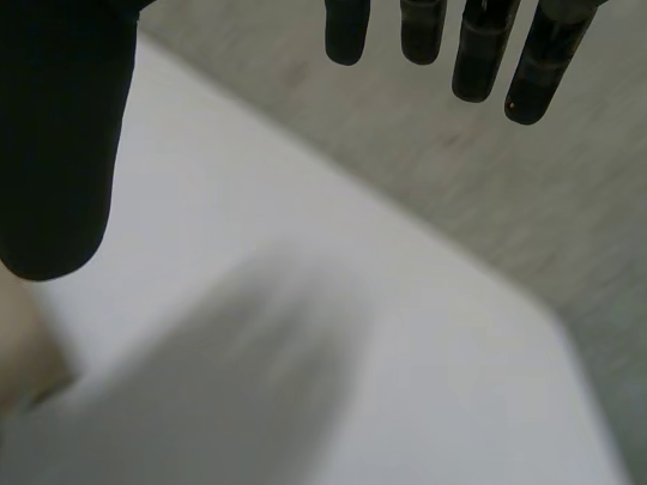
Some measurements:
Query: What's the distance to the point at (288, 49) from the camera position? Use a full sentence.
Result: In camera coordinates, the point at (288, 49) has a depth of 56.2 cm.
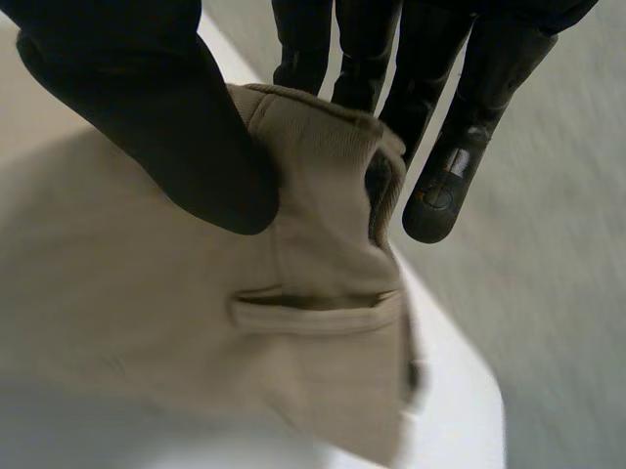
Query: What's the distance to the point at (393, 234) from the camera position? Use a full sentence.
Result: In camera coordinates, the point at (393, 234) has a depth of 66.5 cm.
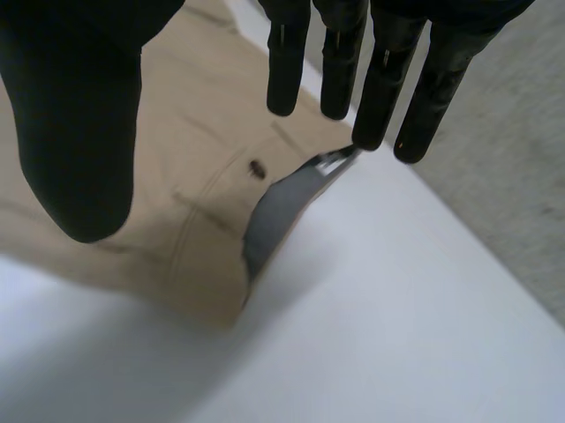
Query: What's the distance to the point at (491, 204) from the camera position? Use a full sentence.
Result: In camera coordinates, the point at (491, 204) has a depth of 57.4 cm.
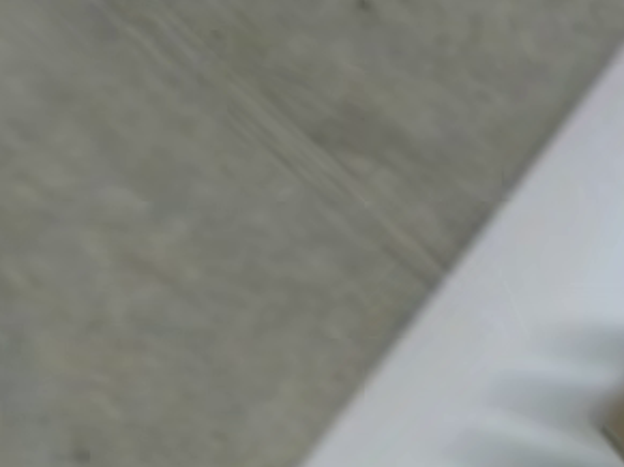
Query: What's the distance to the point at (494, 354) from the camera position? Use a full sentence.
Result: In camera coordinates, the point at (494, 354) has a depth of 35.7 cm.
